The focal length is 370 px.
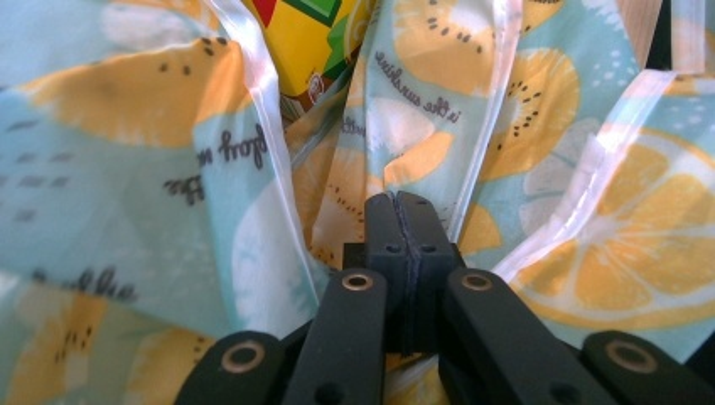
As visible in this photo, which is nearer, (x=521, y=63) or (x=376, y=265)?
(x=376, y=265)

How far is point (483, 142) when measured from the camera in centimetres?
9.8

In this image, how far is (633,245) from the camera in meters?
0.093

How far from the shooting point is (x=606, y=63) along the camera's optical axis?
0.101m

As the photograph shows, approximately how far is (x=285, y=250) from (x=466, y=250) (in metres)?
0.050

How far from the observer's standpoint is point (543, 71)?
0.352ft

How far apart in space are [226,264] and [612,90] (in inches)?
4.38

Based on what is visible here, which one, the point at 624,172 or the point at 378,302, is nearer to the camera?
the point at 378,302

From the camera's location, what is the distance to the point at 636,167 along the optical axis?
0.314 feet

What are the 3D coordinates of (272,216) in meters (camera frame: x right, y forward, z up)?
(-0.021, 0.090, -0.003)

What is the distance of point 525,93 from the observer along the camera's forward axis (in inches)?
4.20

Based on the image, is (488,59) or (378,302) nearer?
(378,302)

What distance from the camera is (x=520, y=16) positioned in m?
0.105

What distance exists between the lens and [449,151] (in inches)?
3.93

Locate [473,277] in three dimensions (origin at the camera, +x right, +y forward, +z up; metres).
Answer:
(0.023, 0.073, -0.015)

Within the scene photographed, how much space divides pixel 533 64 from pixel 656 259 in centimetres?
6.2

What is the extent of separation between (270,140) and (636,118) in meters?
0.097
